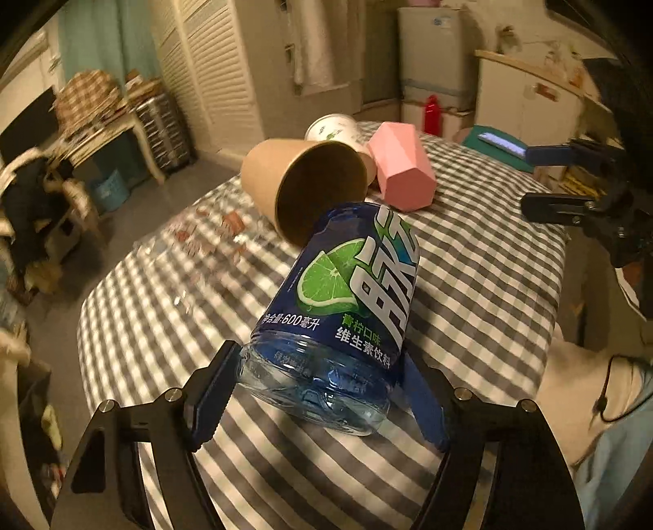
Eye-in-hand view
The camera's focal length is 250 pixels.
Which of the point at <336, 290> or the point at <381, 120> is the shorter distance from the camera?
Of the point at <336, 290> and the point at <381, 120>, the camera is closer to the point at <336, 290>.

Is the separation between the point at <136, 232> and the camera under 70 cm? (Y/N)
N

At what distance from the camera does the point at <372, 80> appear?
The distance between the lens and the point at <372, 80> is 122.1 cm.

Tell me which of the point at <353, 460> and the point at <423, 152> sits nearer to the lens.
Between the point at <423, 152> and the point at <353, 460>, the nearer to the camera turns out to be the point at <353, 460>.

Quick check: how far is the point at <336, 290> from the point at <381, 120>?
The Euclidean distance from the point at <336, 290> to the point at <381, 120> measures 181.6 cm.

